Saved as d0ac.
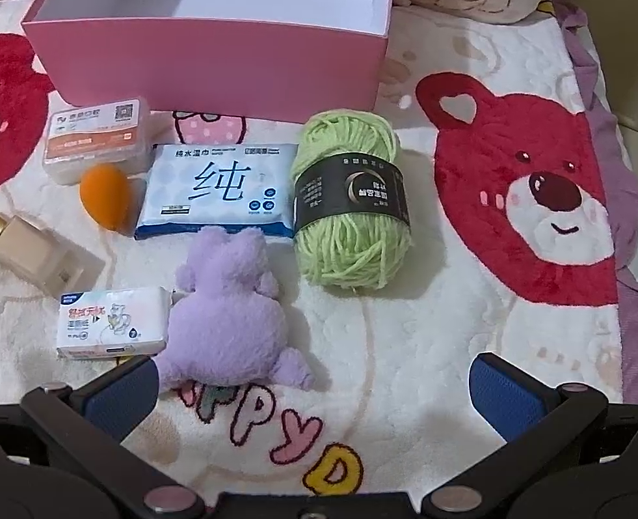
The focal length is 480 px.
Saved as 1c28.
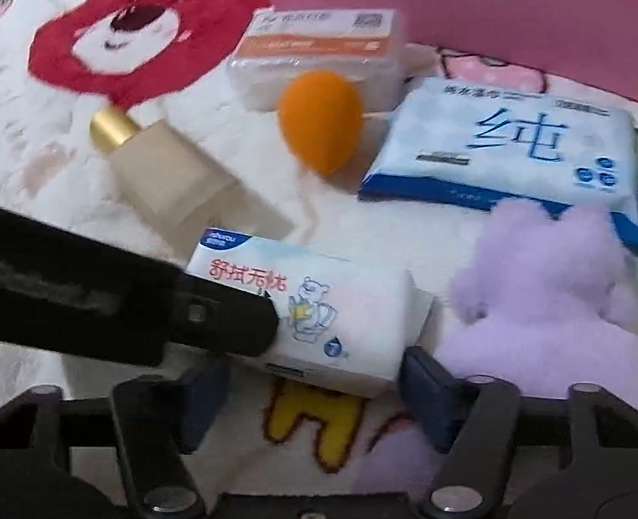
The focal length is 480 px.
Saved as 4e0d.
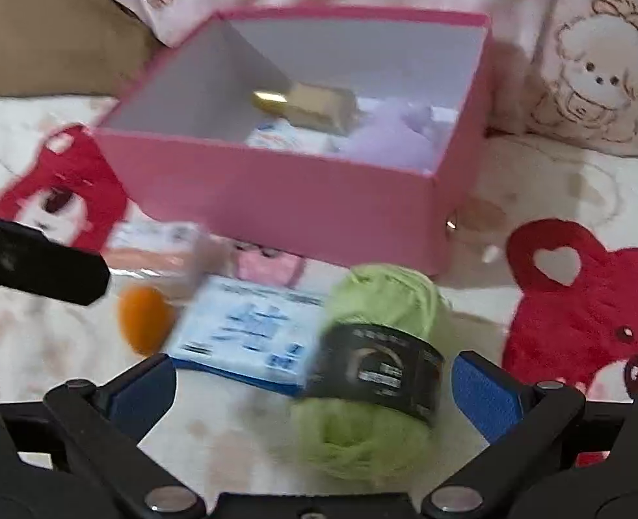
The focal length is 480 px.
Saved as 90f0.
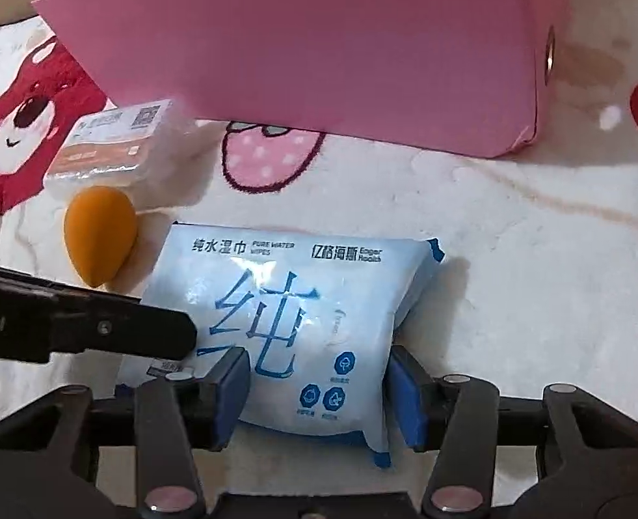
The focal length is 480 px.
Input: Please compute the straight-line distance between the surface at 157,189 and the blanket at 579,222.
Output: 20.4cm
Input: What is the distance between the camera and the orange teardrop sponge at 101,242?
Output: 20.6cm
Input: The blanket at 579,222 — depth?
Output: 18.0cm
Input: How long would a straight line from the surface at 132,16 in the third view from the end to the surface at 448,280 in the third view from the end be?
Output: 30.5cm
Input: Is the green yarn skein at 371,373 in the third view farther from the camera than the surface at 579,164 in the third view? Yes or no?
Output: no
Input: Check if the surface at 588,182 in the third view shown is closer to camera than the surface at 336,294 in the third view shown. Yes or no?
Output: no
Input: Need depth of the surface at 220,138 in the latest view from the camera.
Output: 25.4cm
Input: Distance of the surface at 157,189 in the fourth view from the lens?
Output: 24.0cm
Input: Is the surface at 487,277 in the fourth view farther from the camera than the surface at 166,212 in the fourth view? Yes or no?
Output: no
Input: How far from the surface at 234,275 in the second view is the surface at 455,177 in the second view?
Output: 9.5cm
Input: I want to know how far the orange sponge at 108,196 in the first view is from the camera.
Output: 32.0cm
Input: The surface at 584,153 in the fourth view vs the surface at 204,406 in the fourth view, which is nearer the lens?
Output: the surface at 204,406 in the fourth view
